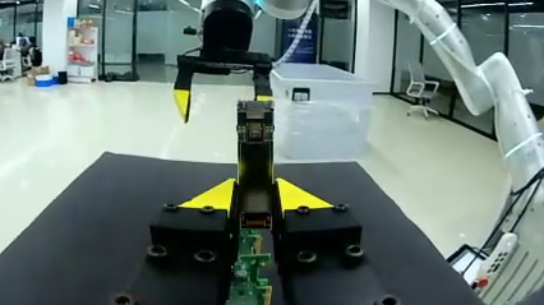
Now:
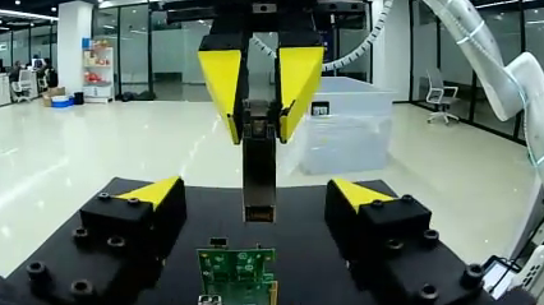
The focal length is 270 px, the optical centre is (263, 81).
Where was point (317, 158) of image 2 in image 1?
[296, 143]
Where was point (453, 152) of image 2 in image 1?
[431, 145]
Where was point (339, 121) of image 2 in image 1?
[319, 108]
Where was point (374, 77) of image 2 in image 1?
[356, 67]
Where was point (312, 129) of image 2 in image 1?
[292, 114]
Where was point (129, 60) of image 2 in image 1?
[113, 40]
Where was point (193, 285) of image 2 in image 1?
hidden
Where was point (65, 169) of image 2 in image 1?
[49, 148]
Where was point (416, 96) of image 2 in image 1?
[397, 88]
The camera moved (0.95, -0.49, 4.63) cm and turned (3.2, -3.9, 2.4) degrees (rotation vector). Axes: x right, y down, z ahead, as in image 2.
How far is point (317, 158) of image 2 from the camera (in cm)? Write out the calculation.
Same point in image 1: (296, 143)
Lens distortion: small
With the camera's turn undone = (296, 143) rotated by (-3.2, 3.9, -2.4) degrees = (318, 158)
Disparity in x = 318 - 317 = 1 px, too small to triangulate
Depth ≈ 235.8 cm
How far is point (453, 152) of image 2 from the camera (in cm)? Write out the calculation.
Same point in image 1: (431, 145)
Lens distortion: too large to triangulate
Depth ≈ 271.6 cm
